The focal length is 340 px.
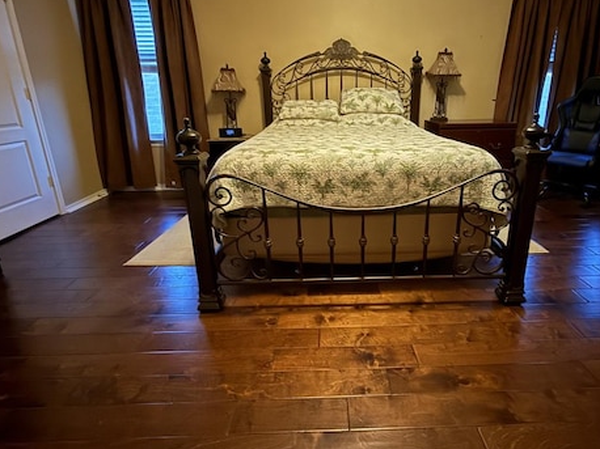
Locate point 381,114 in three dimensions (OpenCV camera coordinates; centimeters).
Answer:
(85, -112, 332)

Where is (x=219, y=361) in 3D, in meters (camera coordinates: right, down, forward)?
(-0.32, 0.57, 1.59)

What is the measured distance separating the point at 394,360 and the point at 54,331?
5.33ft

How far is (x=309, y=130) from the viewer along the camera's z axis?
2.98 meters

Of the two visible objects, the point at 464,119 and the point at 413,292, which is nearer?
the point at 413,292

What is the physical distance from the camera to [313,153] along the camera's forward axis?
6.03ft

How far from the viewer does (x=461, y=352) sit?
4.91ft

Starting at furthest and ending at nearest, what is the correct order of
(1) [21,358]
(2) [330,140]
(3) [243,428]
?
(2) [330,140], (1) [21,358], (3) [243,428]

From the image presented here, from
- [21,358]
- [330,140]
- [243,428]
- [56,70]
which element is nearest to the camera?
[243,428]

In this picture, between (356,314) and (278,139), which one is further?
(278,139)

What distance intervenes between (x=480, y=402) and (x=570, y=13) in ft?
13.4

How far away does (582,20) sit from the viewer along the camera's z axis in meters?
3.12

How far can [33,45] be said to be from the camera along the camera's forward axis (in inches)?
128

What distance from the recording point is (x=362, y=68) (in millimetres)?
3681

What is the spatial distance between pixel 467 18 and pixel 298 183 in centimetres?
315

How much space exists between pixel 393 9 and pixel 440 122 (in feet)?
4.42

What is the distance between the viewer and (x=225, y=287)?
2.17 meters

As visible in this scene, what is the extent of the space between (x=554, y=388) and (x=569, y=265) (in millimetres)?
1187

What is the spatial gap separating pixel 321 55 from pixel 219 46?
3.70ft

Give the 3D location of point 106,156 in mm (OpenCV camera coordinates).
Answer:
(-2113, -790, 4093)

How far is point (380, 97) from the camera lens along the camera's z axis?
338 centimetres

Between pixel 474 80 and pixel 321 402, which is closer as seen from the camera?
pixel 321 402

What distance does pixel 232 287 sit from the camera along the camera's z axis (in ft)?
7.07
